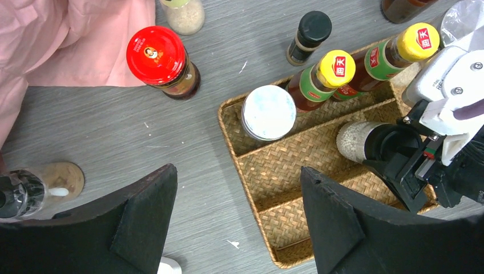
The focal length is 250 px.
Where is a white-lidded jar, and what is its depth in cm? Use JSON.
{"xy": [267, 117], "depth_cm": 25.7}
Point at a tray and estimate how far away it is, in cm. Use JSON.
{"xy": [269, 162], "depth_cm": 40.8}
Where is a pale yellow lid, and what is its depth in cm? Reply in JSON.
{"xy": [419, 40], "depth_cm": 21.9}
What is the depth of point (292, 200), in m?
0.347
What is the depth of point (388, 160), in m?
0.283
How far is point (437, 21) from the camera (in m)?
0.266
